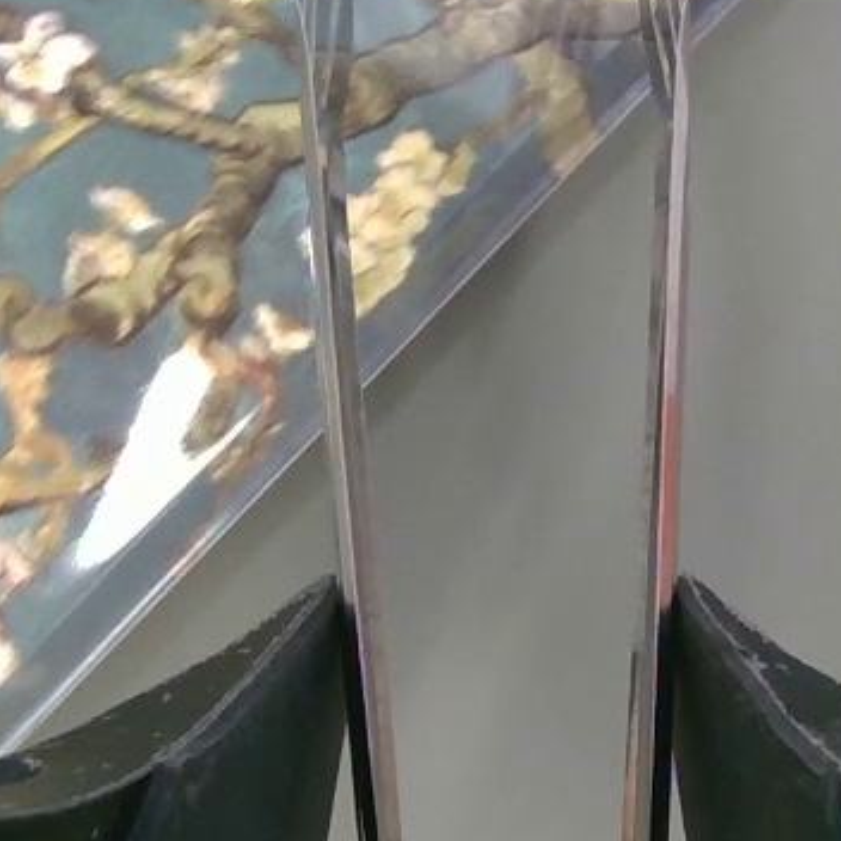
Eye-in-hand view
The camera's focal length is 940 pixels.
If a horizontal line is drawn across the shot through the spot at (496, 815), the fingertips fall above it.
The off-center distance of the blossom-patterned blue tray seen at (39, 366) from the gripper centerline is 9.8 centimetres left.
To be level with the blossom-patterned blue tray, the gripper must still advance 6.0 centimetres.
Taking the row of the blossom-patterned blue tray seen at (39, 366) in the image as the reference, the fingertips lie below it.
